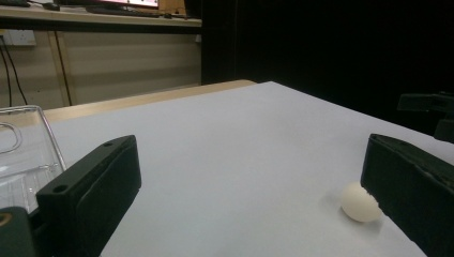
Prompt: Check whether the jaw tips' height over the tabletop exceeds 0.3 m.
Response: Nope.

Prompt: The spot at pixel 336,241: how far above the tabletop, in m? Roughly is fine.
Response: Approx. 0.00 m.

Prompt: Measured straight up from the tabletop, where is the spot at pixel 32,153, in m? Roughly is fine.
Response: Approx. 0.02 m.

